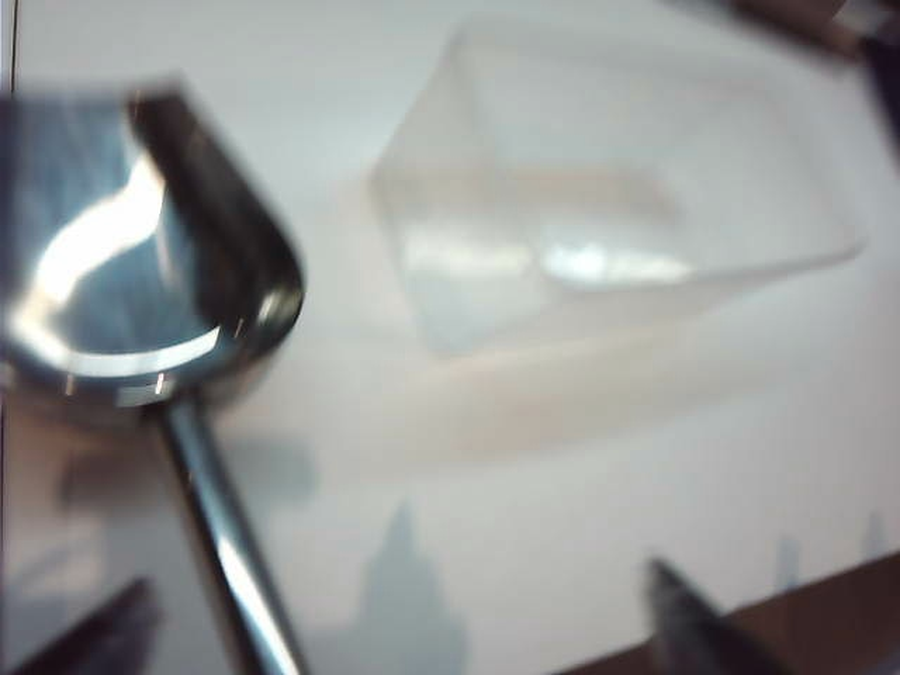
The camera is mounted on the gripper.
1. Where does the box at x=619, y=211 sit laterally compared with the fingertips?
Right by 4.8 inches.
2. From the fingertips, how far forward (along the gripper axis) is the box at x=619, y=211?
15.6 inches.
